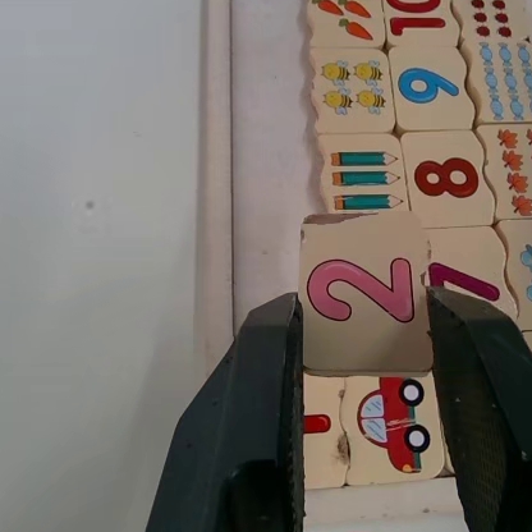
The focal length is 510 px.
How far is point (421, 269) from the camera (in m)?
0.101
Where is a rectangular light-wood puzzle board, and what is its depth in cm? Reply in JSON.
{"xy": [284, 87], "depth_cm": 17.6}
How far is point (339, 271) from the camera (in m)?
0.100
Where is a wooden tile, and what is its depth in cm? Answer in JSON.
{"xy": [449, 193], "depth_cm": 16.2}
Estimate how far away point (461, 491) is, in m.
0.081
